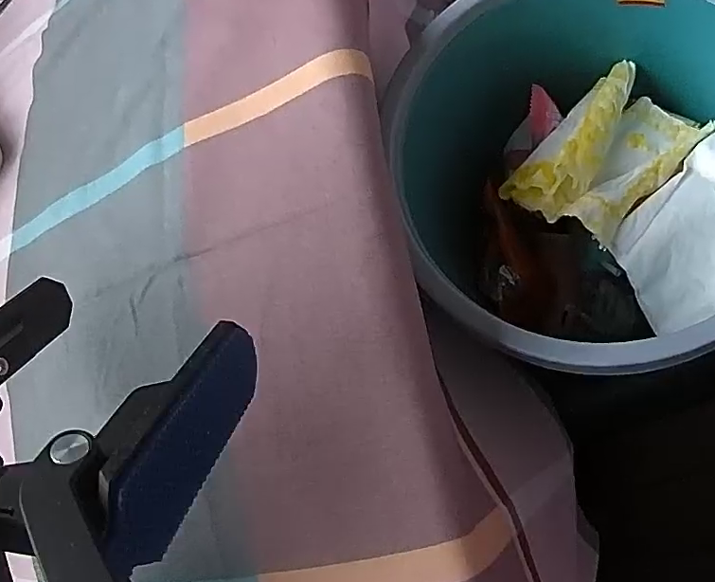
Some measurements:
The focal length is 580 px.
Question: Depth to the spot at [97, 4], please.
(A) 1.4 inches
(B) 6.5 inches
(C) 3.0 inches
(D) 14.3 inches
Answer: D

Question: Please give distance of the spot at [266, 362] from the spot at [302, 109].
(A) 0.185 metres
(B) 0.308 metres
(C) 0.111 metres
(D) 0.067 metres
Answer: C

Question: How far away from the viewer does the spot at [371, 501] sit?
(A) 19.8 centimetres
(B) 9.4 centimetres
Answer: A

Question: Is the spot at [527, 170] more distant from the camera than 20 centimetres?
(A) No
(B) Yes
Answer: B

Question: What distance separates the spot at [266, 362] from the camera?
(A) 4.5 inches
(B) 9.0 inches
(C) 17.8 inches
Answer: B

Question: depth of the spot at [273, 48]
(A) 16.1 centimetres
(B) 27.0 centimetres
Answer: B

